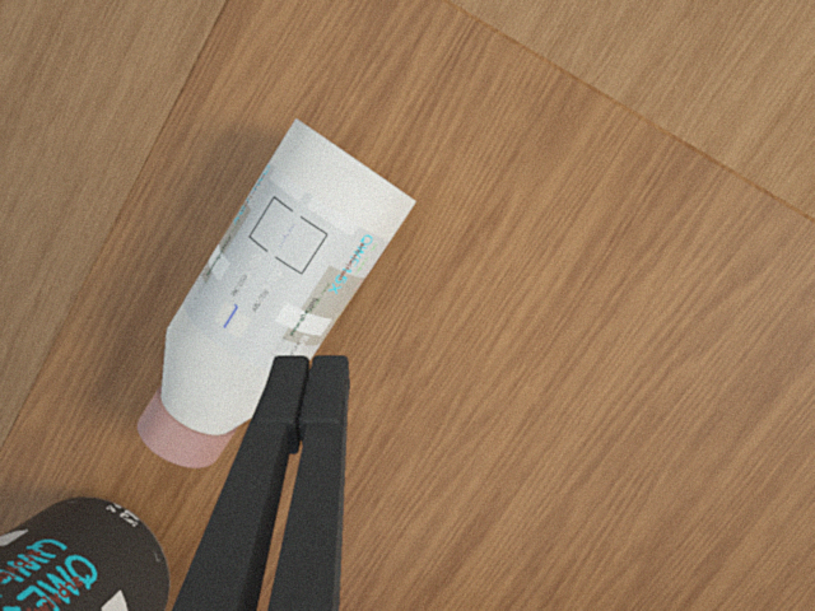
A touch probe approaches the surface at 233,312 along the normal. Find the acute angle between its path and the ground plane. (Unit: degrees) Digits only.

88

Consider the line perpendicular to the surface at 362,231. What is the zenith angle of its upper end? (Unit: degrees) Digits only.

47

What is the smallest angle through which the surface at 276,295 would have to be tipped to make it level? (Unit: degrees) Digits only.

18

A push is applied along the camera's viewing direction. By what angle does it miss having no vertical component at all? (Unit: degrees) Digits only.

80

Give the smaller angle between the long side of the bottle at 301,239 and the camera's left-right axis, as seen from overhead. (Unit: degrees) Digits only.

55

